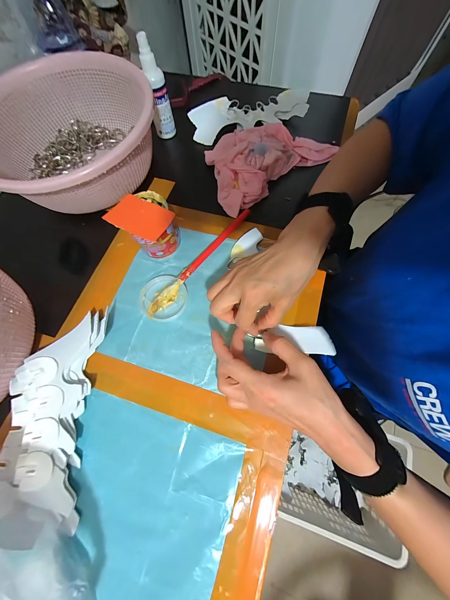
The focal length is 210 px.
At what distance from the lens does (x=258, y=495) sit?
0.767ft

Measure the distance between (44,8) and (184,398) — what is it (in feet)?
2.083

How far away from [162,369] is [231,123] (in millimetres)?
466

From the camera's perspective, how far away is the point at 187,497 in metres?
0.236

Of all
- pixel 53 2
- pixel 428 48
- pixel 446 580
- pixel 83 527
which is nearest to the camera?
pixel 446 580

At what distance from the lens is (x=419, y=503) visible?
0.622 ft

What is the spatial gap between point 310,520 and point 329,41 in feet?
4.238

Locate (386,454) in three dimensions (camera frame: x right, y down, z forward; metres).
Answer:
(0.153, 0.146, 0.199)

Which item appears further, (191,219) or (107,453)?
(191,219)

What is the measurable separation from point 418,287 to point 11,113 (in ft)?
2.194

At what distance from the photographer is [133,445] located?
0.253m

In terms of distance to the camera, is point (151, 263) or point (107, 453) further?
point (151, 263)

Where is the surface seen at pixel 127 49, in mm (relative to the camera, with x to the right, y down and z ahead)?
(-204, -525, 444)

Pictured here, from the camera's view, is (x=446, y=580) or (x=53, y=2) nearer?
(x=446, y=580)

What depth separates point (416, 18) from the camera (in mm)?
532

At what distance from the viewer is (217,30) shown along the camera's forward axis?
59.6 centimetres

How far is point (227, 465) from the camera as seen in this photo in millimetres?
243

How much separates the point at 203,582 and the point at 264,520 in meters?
0.081

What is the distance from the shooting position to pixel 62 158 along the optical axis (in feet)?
1.299

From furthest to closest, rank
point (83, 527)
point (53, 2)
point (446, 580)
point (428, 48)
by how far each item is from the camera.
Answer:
point (428, 48), point (53, 2), point (83, 527), point (446, 580)

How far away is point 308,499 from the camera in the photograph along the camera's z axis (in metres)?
0.747

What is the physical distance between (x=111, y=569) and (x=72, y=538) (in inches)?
2.05

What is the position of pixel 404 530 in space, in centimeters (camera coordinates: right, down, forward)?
(16.5, 21.1, 19.4)
